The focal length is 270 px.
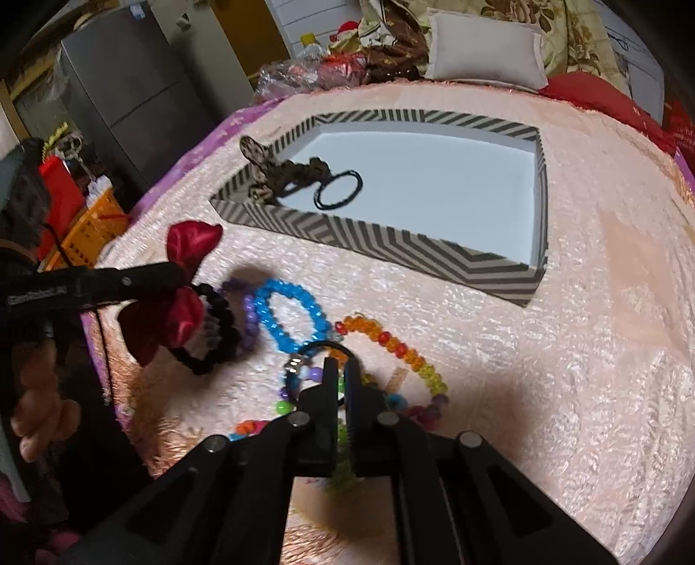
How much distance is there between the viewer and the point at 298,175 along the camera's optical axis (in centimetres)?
26.6

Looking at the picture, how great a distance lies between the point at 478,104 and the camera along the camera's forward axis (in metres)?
0.327

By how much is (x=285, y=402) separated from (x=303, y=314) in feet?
0.208

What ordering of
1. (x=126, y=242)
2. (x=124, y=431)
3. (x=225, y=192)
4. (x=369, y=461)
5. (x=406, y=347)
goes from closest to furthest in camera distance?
(x=369, y=461) → (x=406, y=347) → (x=124, y=431) → (x=225, y=192) → (x=126, y=242)

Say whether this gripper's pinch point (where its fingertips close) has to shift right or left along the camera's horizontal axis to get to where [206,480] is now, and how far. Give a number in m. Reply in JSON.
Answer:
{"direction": "left", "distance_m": 0.033}

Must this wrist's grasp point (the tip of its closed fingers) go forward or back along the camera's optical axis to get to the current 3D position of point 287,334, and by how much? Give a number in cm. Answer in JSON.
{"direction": "forward", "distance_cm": 5.0}

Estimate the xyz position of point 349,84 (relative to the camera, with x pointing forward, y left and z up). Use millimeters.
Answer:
(662, -44, 695)

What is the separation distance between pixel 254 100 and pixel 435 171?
3.375 feet

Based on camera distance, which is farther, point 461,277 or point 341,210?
point 341,210

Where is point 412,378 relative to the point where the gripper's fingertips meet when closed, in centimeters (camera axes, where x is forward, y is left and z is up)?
(0.9, -4.1, -0.9)

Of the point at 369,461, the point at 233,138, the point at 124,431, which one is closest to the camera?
the point at 369,461

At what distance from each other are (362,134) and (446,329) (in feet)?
1.002

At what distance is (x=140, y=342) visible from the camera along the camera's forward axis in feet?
0.428

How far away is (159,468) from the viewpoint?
143 millimetres

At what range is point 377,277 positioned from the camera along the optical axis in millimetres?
184

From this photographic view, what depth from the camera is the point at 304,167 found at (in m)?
0.268

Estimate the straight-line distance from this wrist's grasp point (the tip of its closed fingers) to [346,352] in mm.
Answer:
25

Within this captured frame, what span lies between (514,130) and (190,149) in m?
1.514

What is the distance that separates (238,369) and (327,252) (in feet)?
0.374

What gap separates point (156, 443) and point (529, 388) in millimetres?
267

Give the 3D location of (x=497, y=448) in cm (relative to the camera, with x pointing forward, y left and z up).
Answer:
(10.1, -8.2, -7.7)

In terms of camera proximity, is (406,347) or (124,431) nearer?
(406,347)

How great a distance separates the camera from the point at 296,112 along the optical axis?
0.526 metres

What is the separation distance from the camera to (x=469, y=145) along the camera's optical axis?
244 millimetres

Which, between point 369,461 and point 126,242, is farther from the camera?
point 126,242

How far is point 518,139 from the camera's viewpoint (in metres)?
0.210

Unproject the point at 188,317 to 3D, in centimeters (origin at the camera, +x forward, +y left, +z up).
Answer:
(13.6, 8.5, -1.2)
